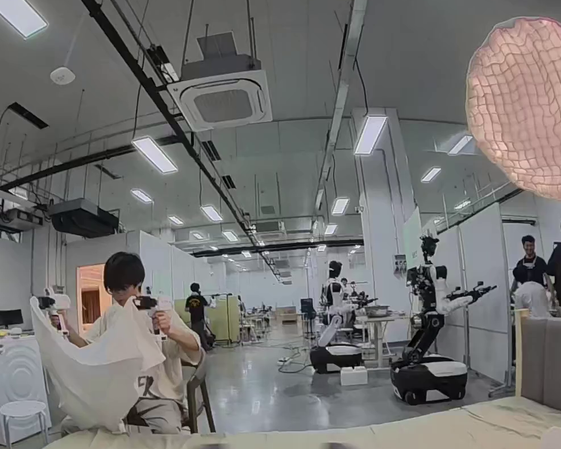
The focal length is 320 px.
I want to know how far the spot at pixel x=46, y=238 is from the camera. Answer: 21.2 ft
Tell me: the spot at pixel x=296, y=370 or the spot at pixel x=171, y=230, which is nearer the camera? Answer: The spot at pixel x=296, y=370
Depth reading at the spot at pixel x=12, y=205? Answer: 19.0 ft
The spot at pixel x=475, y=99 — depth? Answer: 4.6 ft
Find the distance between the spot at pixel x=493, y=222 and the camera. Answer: 9.0 ft
